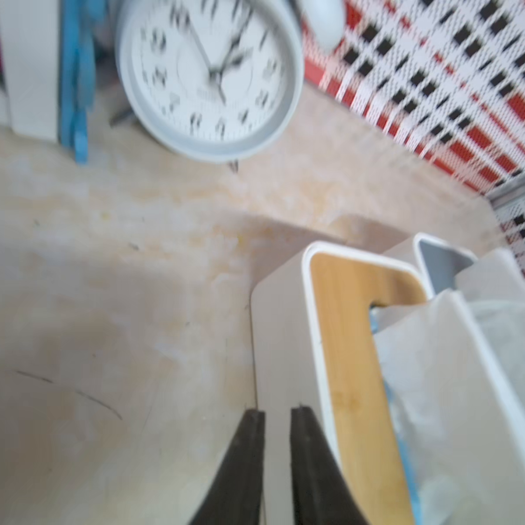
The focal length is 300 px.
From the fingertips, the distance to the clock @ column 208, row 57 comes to 17.5 cm.
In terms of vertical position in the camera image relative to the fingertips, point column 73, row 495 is further down.
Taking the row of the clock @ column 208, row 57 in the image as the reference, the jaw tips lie below it.
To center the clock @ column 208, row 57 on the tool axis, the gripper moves 3.8 cm to the left and 10.8 cm up.
